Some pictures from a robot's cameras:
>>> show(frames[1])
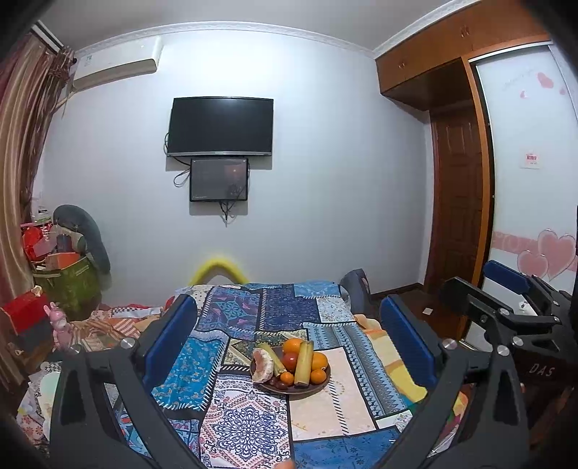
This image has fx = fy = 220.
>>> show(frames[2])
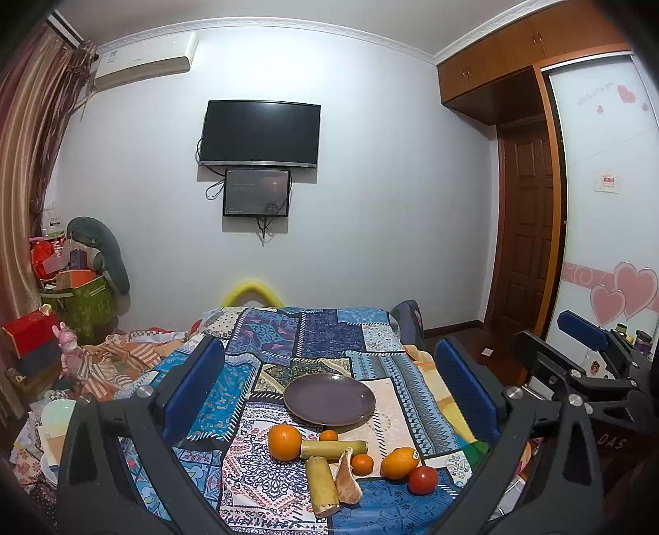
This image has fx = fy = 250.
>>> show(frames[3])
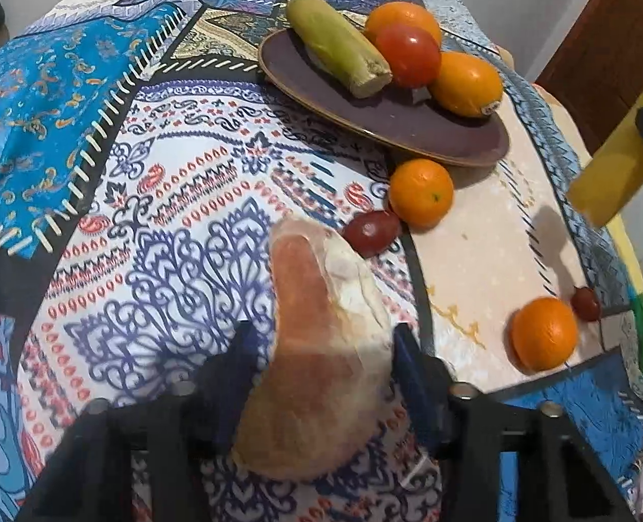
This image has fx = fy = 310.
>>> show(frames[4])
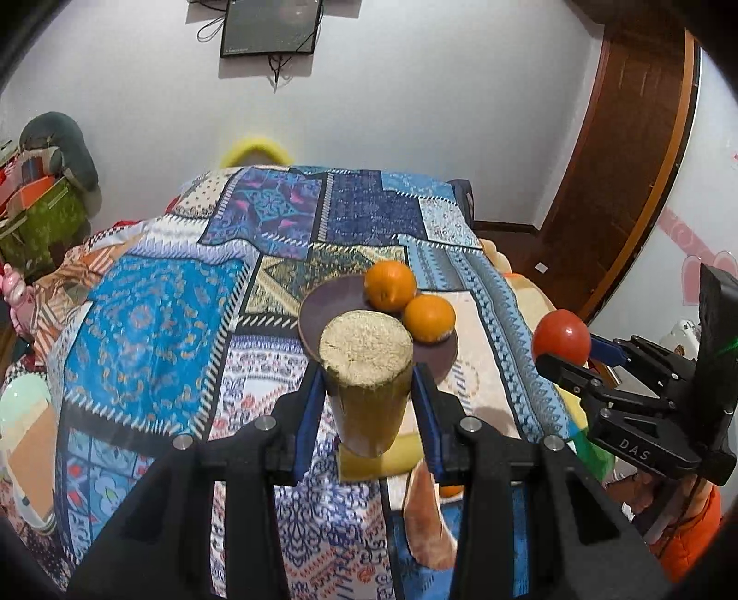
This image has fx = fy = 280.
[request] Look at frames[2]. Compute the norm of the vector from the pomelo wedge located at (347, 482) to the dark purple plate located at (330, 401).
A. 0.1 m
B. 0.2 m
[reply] B. 0.2 m
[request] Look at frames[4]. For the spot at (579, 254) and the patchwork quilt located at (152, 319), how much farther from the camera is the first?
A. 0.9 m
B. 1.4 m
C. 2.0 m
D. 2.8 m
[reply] B. 1.4 m
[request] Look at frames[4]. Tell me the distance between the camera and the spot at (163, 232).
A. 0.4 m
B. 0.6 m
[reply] A. 0.4 m
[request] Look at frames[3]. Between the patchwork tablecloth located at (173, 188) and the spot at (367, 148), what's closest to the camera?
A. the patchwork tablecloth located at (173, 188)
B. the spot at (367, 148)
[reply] A. the patchwork tablecloth located at (173, 188)
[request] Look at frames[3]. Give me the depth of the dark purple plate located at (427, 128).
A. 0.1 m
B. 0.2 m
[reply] B. 0.2 m
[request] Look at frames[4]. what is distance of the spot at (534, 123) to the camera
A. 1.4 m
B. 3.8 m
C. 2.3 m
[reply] A. 1.4 m
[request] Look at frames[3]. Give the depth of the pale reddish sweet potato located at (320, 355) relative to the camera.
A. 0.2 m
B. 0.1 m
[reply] B. 0.1 m
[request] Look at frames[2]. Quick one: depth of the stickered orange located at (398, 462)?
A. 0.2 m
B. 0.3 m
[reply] B. 0.3 m
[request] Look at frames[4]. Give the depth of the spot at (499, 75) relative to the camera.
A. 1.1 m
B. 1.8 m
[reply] A. 1.1 m
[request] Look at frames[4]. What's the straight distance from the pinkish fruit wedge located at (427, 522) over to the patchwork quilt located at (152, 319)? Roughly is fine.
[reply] 0.3 m.
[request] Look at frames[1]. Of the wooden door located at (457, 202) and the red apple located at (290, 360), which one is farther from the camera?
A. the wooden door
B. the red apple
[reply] A. the wooden door
